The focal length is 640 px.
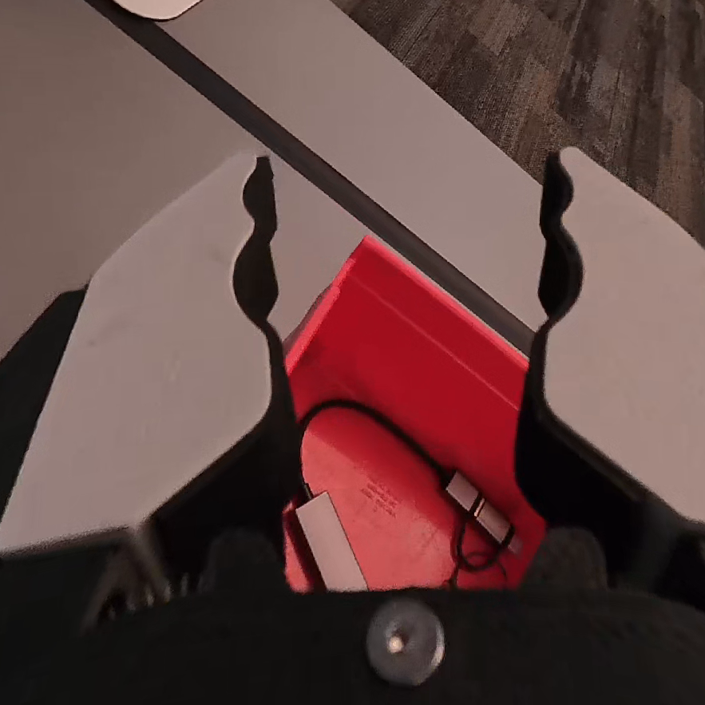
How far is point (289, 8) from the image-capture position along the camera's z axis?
18.59 inches

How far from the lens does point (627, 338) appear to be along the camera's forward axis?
8.2 centimetres

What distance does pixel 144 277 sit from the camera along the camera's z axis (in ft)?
0.317

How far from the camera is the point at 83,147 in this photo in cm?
35.6

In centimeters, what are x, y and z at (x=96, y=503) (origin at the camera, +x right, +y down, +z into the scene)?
(-2.5, 1.3, 7.2)

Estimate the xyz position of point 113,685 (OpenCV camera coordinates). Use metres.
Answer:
(-0.017, 0.023, 0.057)

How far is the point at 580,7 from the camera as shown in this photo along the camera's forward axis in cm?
239.8

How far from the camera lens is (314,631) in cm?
5.8

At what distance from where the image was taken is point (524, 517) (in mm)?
407

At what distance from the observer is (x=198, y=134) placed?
0.395 metres

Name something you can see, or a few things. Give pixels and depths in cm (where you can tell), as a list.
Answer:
- black cable [416,452]
- red bin [396,339]: 34.4 cm
